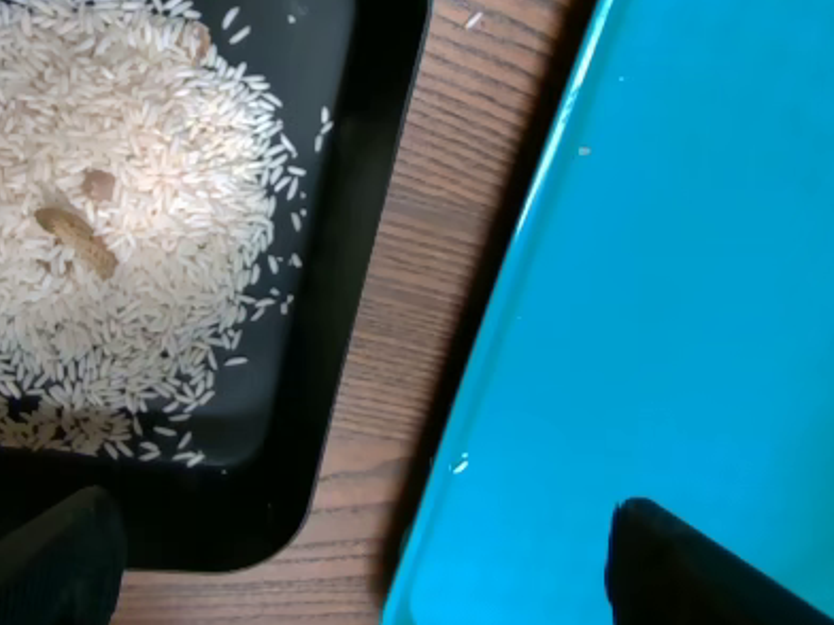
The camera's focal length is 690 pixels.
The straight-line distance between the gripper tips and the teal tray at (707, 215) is 202 millimetres.
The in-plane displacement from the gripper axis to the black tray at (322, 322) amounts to 13 millimetres left and 31 millimetres down.
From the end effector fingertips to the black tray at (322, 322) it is 117 millimetres.
